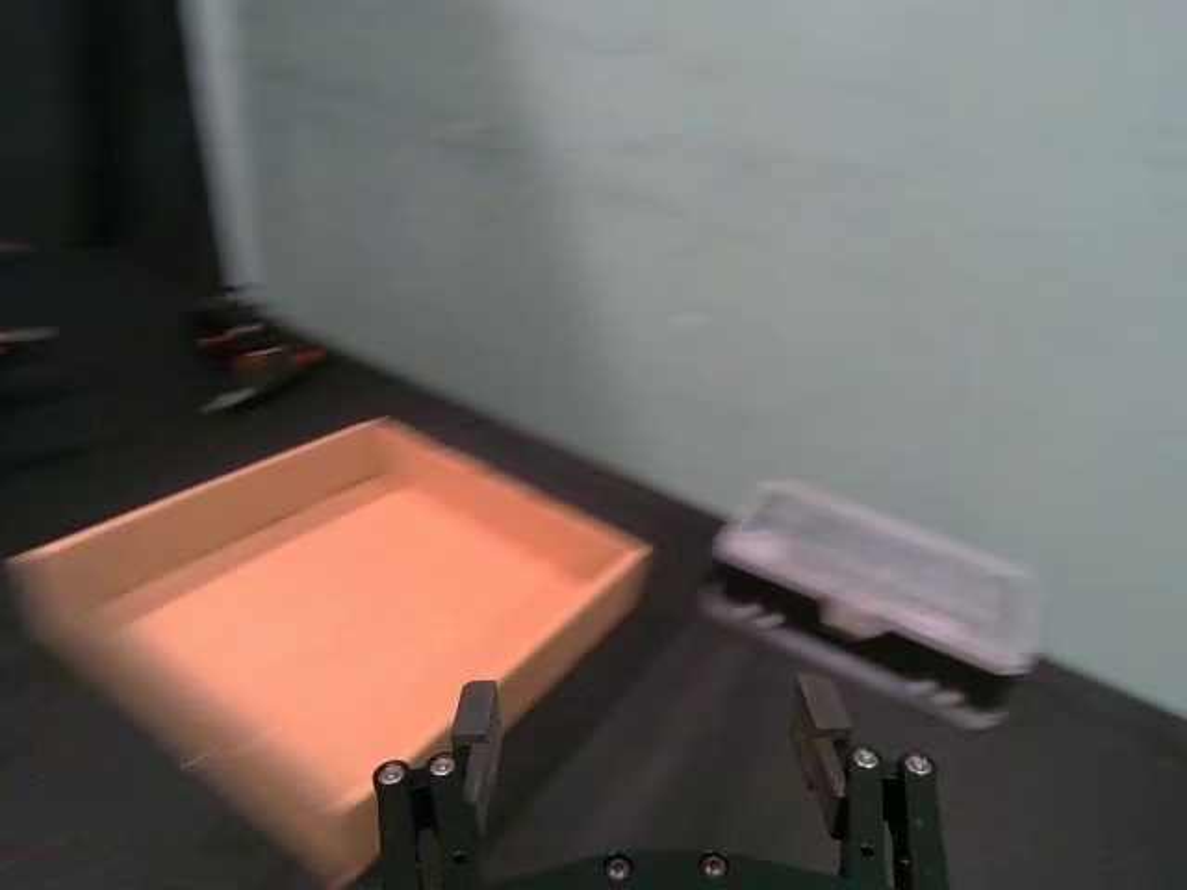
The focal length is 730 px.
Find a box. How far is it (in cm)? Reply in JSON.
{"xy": [290, 616], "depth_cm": 35.8}
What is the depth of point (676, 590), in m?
0.426
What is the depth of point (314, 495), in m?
0.440
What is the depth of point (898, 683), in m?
0.372
